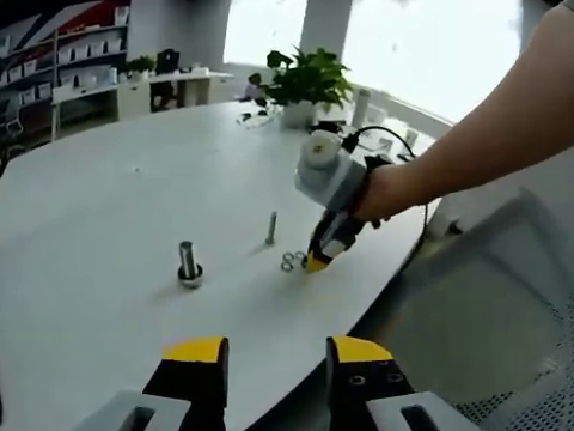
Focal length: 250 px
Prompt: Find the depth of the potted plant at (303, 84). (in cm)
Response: I'd estimate 90.4 centimeters.

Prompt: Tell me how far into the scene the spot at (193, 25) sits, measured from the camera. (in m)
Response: Looks like 3.803 meters.

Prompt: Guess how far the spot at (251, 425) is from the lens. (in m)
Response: Maybe 0.191 meters.

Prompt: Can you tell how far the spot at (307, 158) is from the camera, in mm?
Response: Roughly 249 millimeters.

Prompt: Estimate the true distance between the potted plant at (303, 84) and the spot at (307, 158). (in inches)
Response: I get 31.5 inches.

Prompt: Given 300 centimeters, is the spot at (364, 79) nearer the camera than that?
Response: yes

